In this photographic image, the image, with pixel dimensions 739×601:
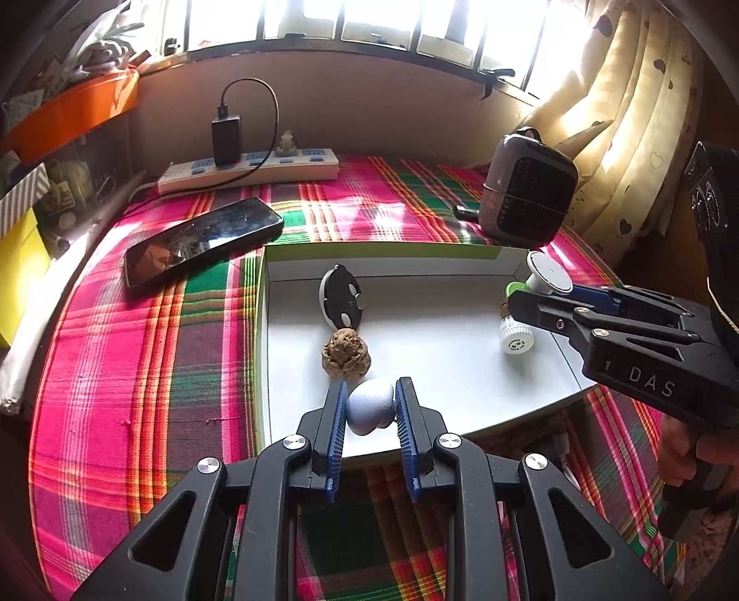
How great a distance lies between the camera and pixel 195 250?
0.212 meters

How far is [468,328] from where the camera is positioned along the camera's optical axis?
212mm

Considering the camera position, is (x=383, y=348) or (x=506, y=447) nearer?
(x=506, y=447)

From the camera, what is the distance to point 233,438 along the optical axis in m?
0.135

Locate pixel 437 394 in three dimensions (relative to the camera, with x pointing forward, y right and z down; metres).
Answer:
(0.171, 0.043, 0.050)

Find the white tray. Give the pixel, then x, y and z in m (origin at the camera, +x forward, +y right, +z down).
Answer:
(444, 263), at (0.236, 0.064, -0.043)

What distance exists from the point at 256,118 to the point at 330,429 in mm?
524

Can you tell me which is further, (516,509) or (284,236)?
(284,236)

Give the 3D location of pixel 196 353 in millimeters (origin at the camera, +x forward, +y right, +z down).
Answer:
(164, -116, 26)

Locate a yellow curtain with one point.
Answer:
(614,115)

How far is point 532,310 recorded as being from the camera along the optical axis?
0.137m

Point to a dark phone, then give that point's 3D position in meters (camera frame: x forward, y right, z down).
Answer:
(203,241), at (0.221, -0.150, -0.066)

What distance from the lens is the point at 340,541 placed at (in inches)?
4.28

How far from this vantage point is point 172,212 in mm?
271

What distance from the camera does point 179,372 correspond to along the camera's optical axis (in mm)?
152

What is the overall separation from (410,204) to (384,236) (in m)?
0.098

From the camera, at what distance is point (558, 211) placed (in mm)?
275

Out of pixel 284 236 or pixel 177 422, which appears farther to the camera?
pixel 284 236

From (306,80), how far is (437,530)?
0.592m

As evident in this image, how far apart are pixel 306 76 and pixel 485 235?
1.320 feet
